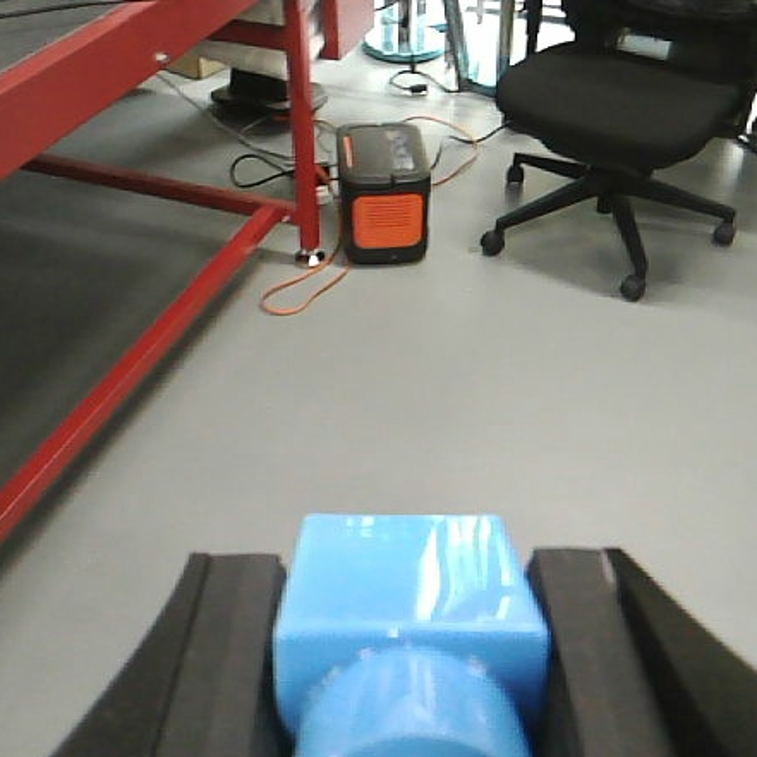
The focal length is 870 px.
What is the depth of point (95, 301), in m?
2.021
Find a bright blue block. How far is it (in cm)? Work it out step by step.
Location: (378, 582)
Opposite edges: (275, 624), (545, 624)
Size in the image = 545 - 275 = 270 px
True size: about 3.0 cm
Distance = focal length * true size / size in the image = 870 * 3.0 / 270 = 9.7 cm
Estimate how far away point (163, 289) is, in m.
2.063
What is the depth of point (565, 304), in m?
2.043
